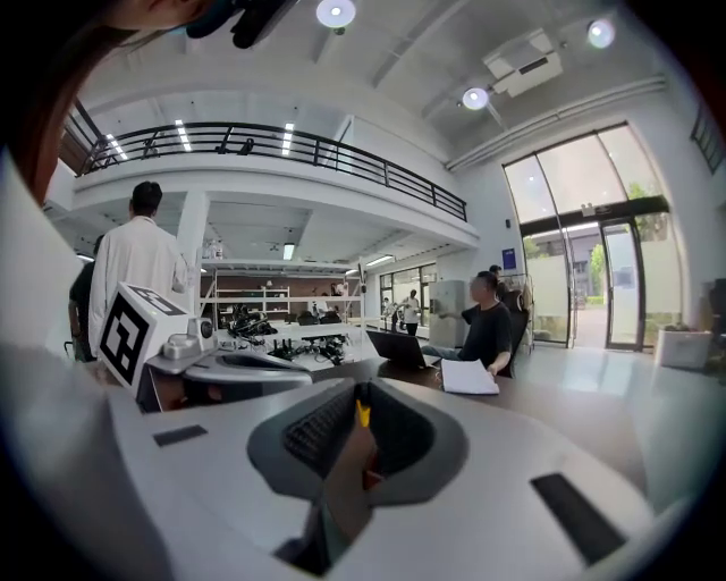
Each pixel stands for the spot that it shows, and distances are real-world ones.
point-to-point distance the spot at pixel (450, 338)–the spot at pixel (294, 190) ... 4.31m
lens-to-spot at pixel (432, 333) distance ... 4.30m
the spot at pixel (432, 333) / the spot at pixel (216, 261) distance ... 4.62m
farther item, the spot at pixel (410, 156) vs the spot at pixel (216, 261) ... the spot at pixel (410, 156)
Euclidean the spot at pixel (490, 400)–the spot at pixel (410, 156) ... 4.32m
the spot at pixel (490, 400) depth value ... 0.45m
